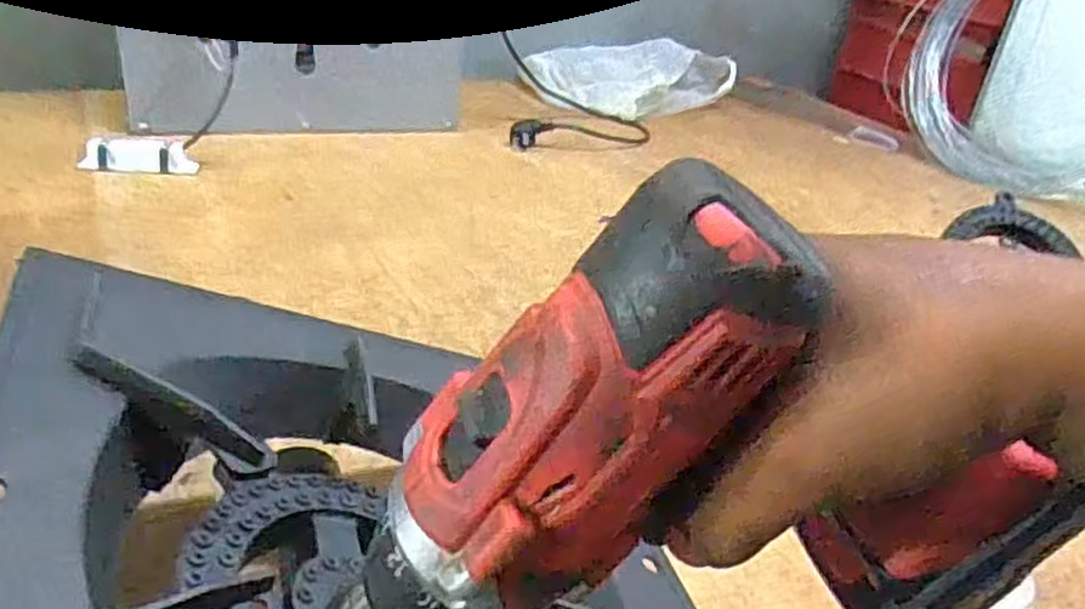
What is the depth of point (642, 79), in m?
1.338
